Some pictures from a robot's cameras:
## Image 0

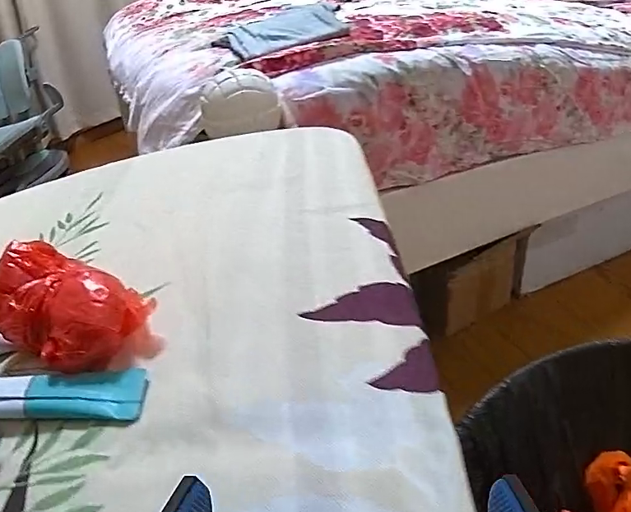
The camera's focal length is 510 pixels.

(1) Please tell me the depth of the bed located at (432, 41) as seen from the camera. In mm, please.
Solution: I'd estimate 712 millimetres.
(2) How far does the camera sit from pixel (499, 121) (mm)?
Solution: Around 762 millimetres.
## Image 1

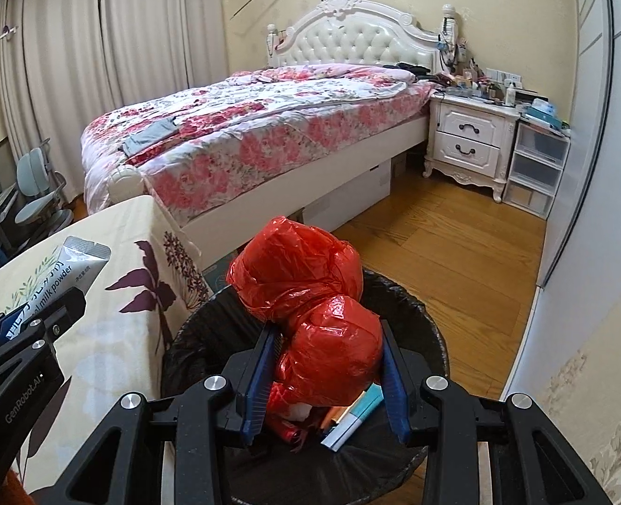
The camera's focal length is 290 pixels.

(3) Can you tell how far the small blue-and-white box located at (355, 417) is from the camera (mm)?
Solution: The camera is 263 millimetres from the small blue-and-white box located at (355, 417).
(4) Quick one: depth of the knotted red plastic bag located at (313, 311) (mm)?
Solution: I'd say 102 millimetres.
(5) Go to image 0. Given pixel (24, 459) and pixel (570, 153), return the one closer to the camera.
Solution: It looks like pixel (24, 459) is nearer.
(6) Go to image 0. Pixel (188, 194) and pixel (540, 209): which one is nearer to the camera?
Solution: Closer: pixel (188, 194)
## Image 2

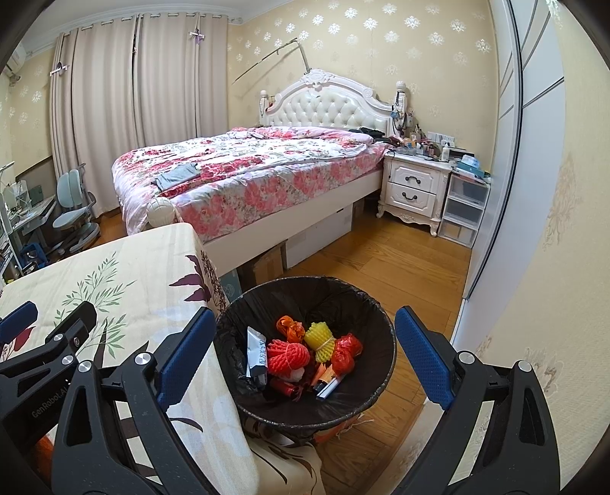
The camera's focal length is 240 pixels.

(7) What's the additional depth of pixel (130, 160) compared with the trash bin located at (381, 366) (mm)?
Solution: 1116 millimetres, approximately.
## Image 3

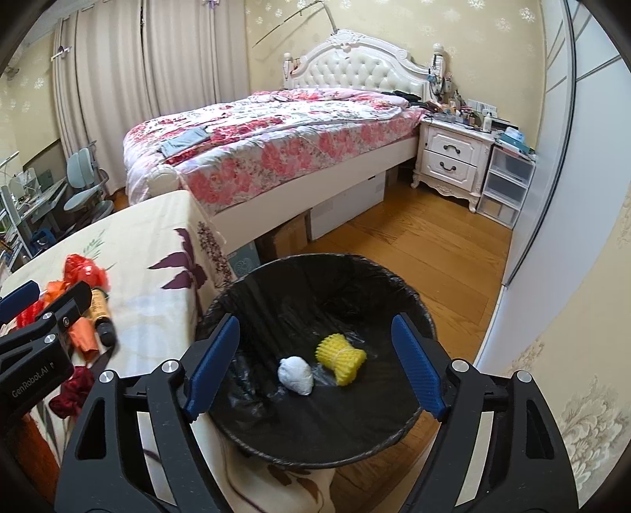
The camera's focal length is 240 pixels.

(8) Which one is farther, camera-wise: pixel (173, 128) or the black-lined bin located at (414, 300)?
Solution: That's pixel (173, 128).
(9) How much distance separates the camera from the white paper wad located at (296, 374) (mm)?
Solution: Roughly 298 millimetres from the viewpoint.
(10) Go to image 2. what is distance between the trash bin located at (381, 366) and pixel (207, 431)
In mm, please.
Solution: Somewhere around 233 millimetres.
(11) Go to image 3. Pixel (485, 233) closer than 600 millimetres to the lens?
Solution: No.
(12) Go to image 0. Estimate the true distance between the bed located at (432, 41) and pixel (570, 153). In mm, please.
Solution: Roughly 373 millimetres.
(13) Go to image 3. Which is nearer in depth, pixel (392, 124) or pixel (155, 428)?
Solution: Pixel (155, 428) sits closer.
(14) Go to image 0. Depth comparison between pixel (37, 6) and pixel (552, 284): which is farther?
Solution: Pixel (37, 6).
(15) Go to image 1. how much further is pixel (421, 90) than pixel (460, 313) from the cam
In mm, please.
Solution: It's 420 millimetres deeper.
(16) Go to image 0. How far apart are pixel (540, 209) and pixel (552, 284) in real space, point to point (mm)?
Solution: Estimated: 298 millimetres.
